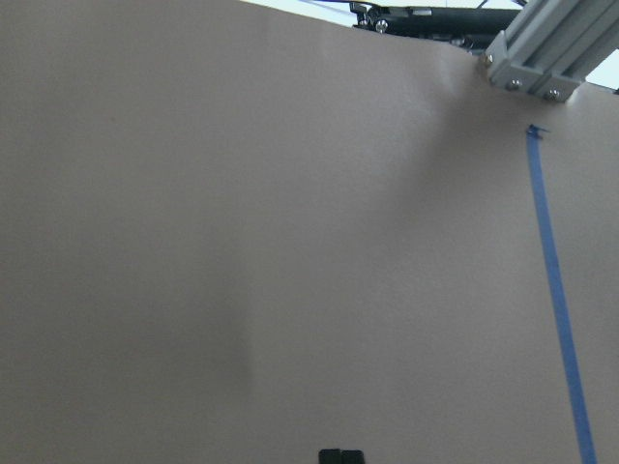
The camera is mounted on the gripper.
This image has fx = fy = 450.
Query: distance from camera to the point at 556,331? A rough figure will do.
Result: 27 cm
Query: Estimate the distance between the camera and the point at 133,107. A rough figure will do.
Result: 26 cm
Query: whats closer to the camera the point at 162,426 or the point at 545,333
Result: The point at 162,426
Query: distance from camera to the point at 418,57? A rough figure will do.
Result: 33 cm
